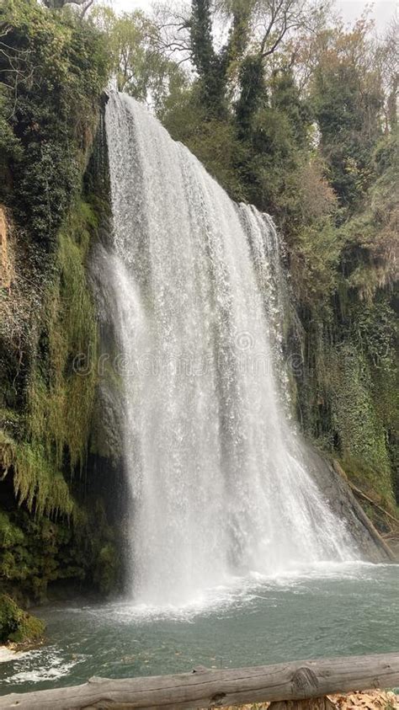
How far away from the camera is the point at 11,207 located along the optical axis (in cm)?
936

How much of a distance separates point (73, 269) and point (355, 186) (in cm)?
1612

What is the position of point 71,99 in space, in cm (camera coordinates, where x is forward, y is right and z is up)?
(1035, -245, 489)

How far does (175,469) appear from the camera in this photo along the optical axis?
1041 centimetres

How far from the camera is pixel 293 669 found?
3.13 m

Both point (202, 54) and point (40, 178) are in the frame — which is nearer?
point (40, 178)

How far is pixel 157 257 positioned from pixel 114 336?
279cm

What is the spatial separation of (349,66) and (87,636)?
26354 millimetres

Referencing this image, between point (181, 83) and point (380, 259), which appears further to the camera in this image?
point (181, 83)

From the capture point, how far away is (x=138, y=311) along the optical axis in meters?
11.2

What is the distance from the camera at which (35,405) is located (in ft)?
28.0

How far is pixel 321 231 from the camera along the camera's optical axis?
1900 centimetres

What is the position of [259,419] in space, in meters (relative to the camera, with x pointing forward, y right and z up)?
(13.56, 1.51, -1.63)

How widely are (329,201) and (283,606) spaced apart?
603 inches

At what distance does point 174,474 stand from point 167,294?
4056 mm

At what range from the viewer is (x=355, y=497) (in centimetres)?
1505

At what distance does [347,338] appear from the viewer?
18.4 meters

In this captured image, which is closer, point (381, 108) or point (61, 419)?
point (61, 419)

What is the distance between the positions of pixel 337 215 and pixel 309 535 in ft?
43.6

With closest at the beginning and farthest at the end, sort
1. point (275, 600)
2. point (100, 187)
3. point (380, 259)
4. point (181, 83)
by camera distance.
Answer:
1. point (275, 600)
2. point (100, 187)
3. point (380, 259)
4. point (181, 83)

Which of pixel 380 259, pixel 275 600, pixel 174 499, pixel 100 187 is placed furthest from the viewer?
pixel 380 259

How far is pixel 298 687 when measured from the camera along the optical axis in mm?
3088

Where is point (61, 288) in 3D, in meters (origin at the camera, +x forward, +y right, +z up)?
(9.54, -2.45, 1.18)
